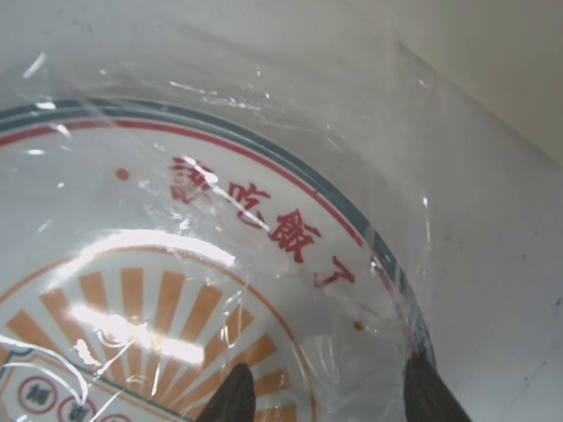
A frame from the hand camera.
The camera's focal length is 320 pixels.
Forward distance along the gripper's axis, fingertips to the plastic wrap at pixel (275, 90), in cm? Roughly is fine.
4 centimetres
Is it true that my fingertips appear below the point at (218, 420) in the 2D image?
no
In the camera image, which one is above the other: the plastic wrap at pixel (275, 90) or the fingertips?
the plastic wrap at pixel (275, 90)
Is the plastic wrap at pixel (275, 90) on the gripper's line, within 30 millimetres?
no
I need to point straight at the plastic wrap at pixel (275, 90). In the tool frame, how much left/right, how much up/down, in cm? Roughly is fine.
left: 1 centimetre / up: 7 centimetres
